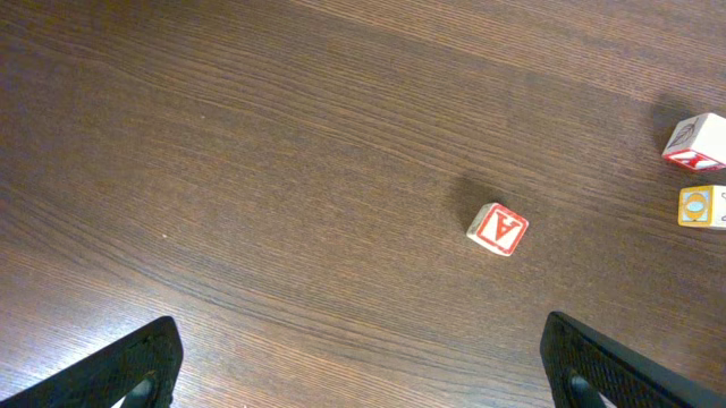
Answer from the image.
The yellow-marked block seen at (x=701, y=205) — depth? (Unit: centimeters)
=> Its depth is about 27.1 centimeters.
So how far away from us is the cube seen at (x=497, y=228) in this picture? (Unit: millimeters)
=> That's 271 millimeters.
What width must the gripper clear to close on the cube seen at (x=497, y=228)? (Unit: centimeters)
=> 3.5 centimeters wide.
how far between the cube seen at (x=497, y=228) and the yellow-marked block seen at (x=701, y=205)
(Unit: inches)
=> 6.1 inches or so.
